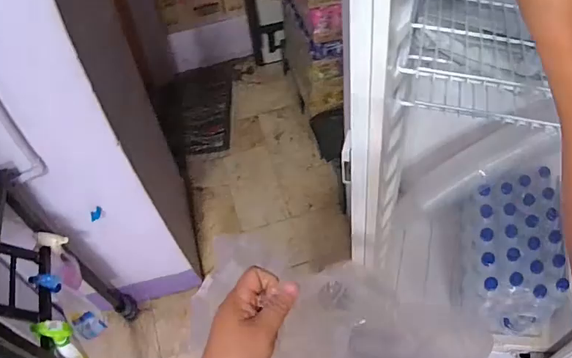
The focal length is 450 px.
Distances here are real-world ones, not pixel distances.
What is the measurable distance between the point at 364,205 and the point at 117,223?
806mm

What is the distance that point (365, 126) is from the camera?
1.715 ft

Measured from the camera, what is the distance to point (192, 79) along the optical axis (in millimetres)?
2424

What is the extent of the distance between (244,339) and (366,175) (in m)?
0.302

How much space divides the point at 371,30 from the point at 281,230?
4.365 feet

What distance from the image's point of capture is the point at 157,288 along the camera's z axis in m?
1.515

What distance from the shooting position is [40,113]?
86.7 cm

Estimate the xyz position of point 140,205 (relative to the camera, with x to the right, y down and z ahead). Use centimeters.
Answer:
(-38.8, 7.3, 115.5)

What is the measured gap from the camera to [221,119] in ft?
7.074

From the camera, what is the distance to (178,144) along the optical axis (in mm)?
1926

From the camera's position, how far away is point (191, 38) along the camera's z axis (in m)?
2.299

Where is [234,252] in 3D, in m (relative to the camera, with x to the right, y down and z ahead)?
(-0.067, 0.093, 0.568)

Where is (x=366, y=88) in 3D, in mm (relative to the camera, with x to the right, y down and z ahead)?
(87, -98, 477)

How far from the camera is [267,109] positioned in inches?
83.89

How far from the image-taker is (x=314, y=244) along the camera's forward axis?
1.622 m
